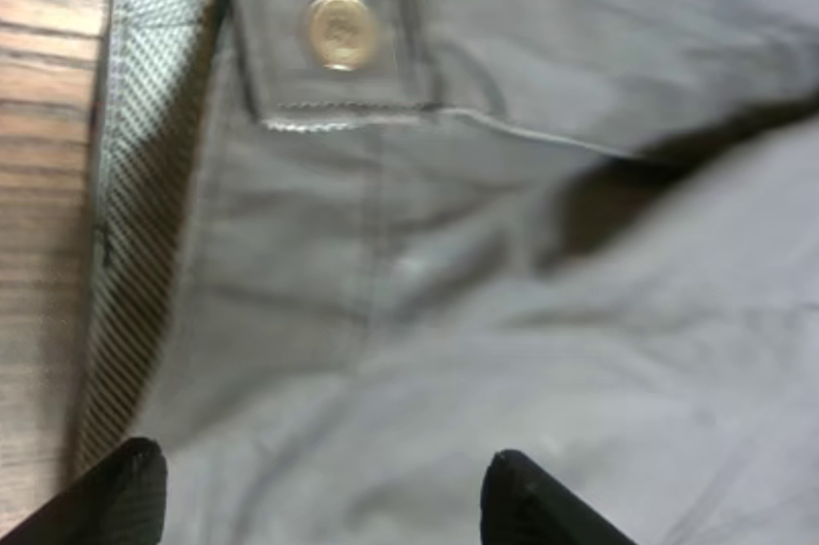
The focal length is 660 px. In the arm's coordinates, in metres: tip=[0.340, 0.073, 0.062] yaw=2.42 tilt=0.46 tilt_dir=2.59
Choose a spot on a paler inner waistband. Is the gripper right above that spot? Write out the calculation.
Paler inner waistband: at (151, 179)
Where the gripper would land: (194, 287)
Offset right in the picture ≈ -0.006 m
Offset up in the picture ≈ 0.025 m
Picture right, in the arm's axes = (cos(yaw), sin(yaw)) = (cos(2.42), sin(2.42)) = (-0.751, 0.661)
Picture up, in the arm's axes = (-sin(yaw), cos(yaw)) = (-0.661, -0.751)
Move = offset right × picture right + offset up × picture up = -0.006 × (-0.751, 0.661) + 0.025 × (-0.661, -0.751) = (-0.012, -0.023) m
Target = tip + move = (0.340, 0.073) + (-0.012, -0.023) = (0.328, 0.050) m
Distance to move = √((-0.012)² + (-0.023)²) = 0.026 m
Lined up (within 0.02 m)? 0.026 ≥ 0.02, so no
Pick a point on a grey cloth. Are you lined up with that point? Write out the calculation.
Grey cloth: at (530, 321)
Where the gripper would land: (194, 287)
Offset right in the picture ≈ 0.100 m
Offset up in the picture ≈ -0.029 m
Picture right, in the arm's axes = (cos(yaw), sin(yaw)) = (cos(2.42), sin(2.42)) = (-0.751, 0.661)
Picture up, in the arm's axes = (-sin(yaw), cos(yaw)) = (-0.661, -0.751)
Move = offset right × picture right + offset up × picture up = 0.100 × (-0.751, 0.661) + (-0.029) × (-0.661, -0.751) = (-0.056, 0.088) m
Target = tip + move = (0.340, 0.073) + (-0.056, 0.088) = (0.284, 0.161) m
Distance to move = √((-0.056)² + 0.088²) = 0.104 m
Lined up (within 0.02 m)? 0.104 ≥ 0.02, so no
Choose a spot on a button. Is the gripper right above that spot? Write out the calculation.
Button: at (335, 33)
Where the gripper would land: (194, 287)
Offset right in the picture ≈ 0.037 m
Offset up in the picture ≈ 0.055 m
Picture right, in the arm's axes = (cos(yaw), sin(yaw)) = (cos(2.42), sin(2.42)) = (-0.751, 0.661)
Picture up, in the arm's axes = (-sin(yaw), cos(yaw)) = (-0.661, -0.751)
Move = offset right × picture right + offset up × picture up = 0.037 × (-0.751, 0.661) + 0.055 × (-0.661, -0.751) = (-0.064, -0.017) m
Target = tip + move = (0.340, 0.073) + (-0.064, -0.017) = (0.276, 0.056) m
Distance to move = √((-0.064)² + (-0.017)²) = 0.066 m
Lined up (within 0.02 m)? 0.066 ≥ 0.02, so no
